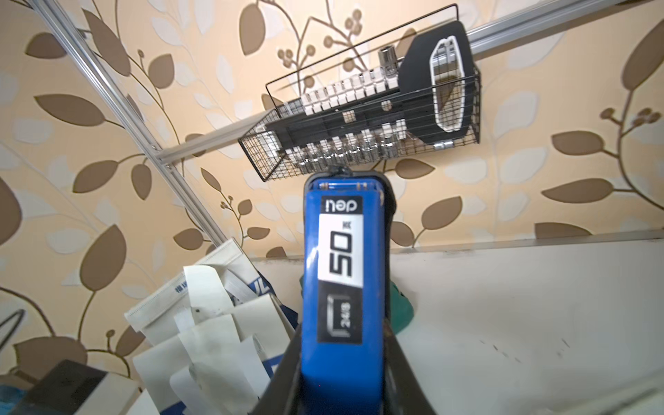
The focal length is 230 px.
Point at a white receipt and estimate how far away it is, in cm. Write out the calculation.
Location: (211, 301)
Opposite edges: (188, 294), (223, 285)
Apparent size = sqrt((223 - 188)**2 + (294 - 285)**2) = 36 px
Real size ~ 6.5 cm
Depth = focal length * real size / apparent size = 230 * 6.5 / 36 = 41.5 cm
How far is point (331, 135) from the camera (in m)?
0.367
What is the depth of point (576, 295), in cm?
41.3
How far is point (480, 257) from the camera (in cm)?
54.2
